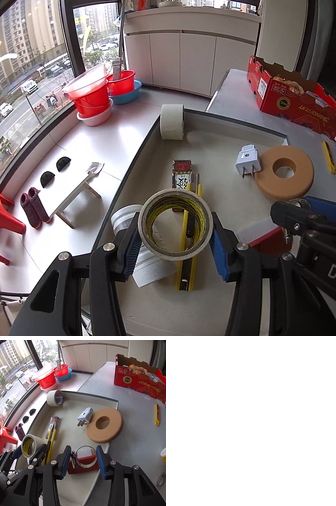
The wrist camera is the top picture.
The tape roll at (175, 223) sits 6.3 in from the camera.
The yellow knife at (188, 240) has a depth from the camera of 5.5 in.
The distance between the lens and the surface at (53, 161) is 38.2 in.
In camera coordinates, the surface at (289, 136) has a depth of 9.9 in.
